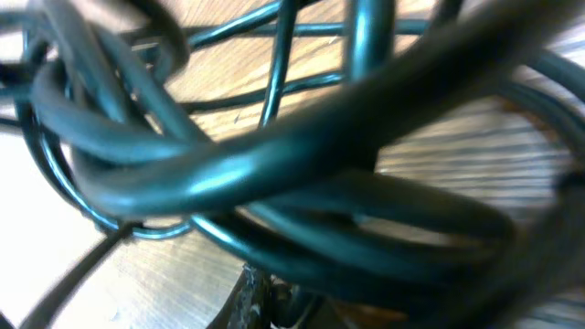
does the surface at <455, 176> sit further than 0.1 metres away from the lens No.
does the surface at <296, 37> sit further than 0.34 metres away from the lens No.
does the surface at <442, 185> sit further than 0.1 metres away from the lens No.
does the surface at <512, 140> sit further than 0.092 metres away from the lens No.
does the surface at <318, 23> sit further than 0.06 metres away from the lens Yes.
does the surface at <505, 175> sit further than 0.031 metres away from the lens Yes.
